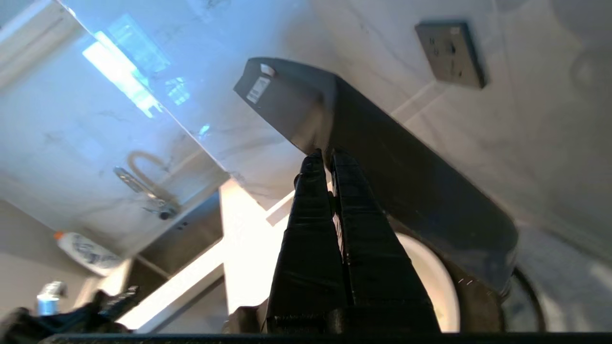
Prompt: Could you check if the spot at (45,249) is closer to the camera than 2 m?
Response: Yes.

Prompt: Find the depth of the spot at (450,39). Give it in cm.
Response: Approximately 35.2 cm.

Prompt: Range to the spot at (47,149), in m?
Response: Approximately 1.085 m.

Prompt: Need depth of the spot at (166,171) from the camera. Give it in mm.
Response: Approximately 1236 mm.

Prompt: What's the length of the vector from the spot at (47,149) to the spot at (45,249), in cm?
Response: Approximately 36.3 cm.

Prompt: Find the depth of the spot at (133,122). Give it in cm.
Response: Approximately 112.9 cm.

